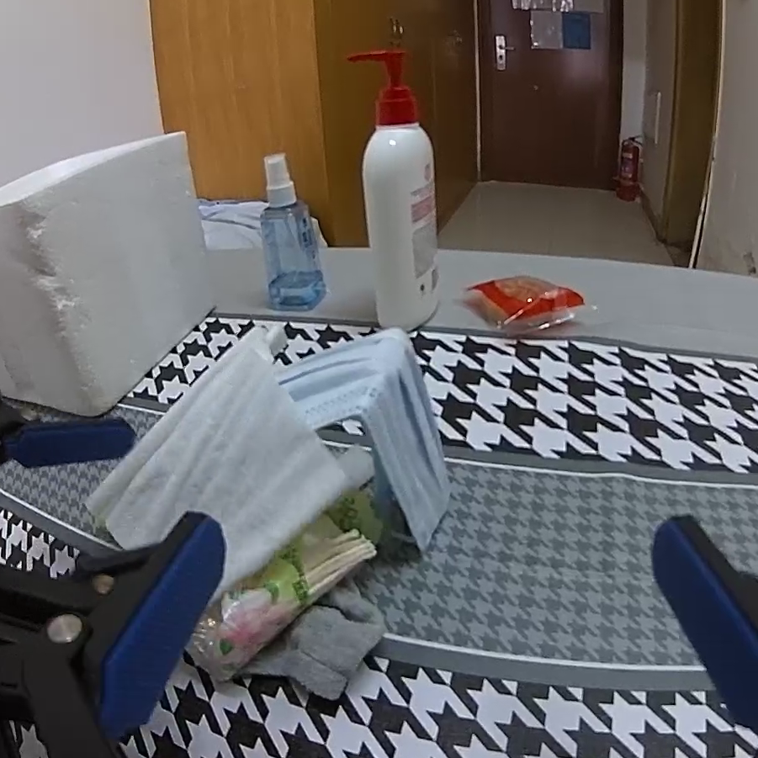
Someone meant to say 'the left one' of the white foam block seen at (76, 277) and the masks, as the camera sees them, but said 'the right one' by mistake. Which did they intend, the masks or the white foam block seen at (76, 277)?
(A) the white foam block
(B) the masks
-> (A)
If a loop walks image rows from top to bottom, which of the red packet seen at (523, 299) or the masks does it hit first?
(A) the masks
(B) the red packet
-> (B)
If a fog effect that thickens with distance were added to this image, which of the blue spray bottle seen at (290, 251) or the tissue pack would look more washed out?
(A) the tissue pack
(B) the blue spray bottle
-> (B)
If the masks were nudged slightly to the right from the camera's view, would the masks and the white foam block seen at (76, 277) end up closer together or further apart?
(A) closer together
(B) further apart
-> (B)
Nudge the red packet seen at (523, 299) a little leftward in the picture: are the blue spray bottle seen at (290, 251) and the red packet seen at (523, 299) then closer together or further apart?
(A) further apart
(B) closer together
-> (B)
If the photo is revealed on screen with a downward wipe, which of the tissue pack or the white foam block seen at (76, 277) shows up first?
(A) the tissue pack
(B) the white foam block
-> (B)
